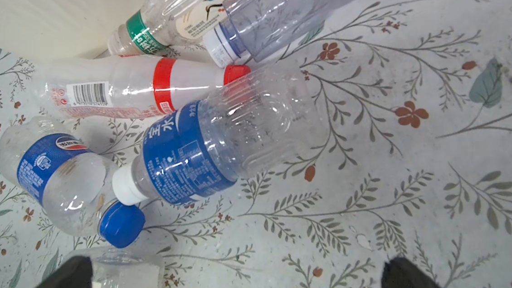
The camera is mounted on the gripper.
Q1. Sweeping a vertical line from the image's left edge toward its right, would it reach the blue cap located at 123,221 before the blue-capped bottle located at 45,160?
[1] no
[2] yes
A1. 1

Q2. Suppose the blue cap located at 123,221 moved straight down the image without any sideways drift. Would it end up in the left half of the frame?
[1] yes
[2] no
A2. 1

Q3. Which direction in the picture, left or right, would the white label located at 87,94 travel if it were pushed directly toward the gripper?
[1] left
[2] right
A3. 2

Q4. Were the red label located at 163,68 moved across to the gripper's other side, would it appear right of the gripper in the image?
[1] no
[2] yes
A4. 2

